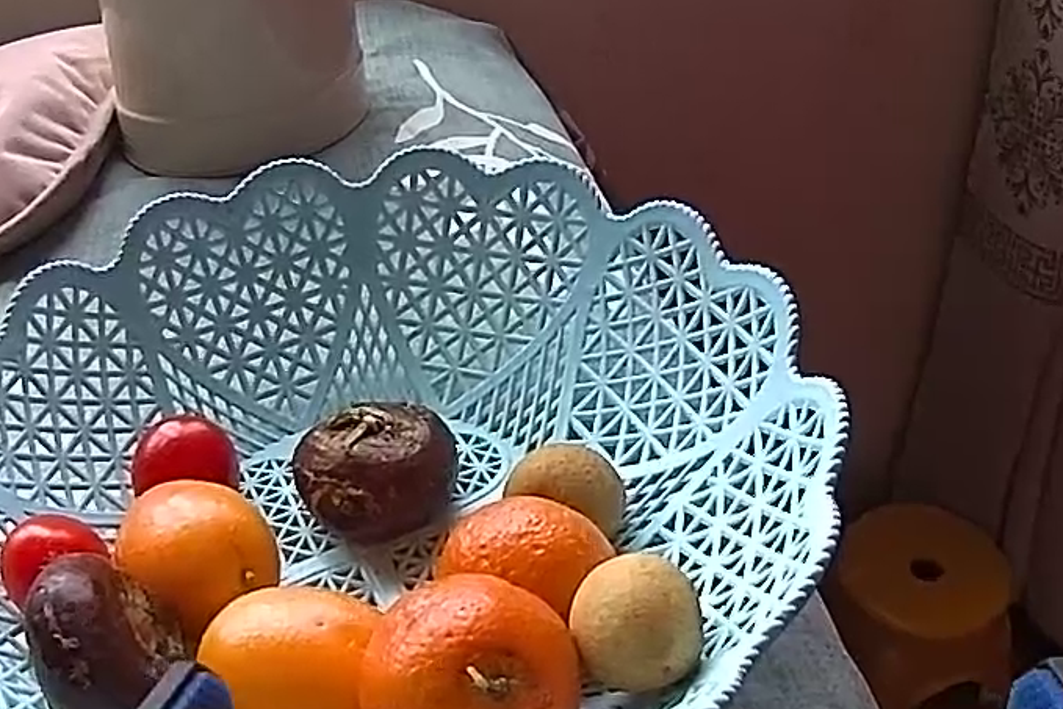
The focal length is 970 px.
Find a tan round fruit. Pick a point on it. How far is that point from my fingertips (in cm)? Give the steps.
Where the fingertips would meet: pixel (620, 668), depth ≈ 12.9 cm
Tan round fruit: pixel (636, 609), depth ≈ 16.7 cm
Forward = object depth - fingertip depth = 16.7 - 12.9 = 3.8 cm
Right of the fingertips ≈ 0.3 cm
Down from the fingertips ≈ 0.0 cm
Distance = √(forward² + right² + down²) = √(3.8² + 0.3² + 0.0²) = 3.8 cm
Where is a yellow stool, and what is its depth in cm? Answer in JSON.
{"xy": [922, 589], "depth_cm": 95.7}
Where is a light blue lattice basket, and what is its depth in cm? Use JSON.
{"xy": [497, 299], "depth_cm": 27.8}
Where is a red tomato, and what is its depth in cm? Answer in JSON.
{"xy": [44, 539], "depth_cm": 18.0}
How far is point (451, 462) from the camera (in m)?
0.236
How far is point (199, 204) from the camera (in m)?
0.261
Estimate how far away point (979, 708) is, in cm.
97.5
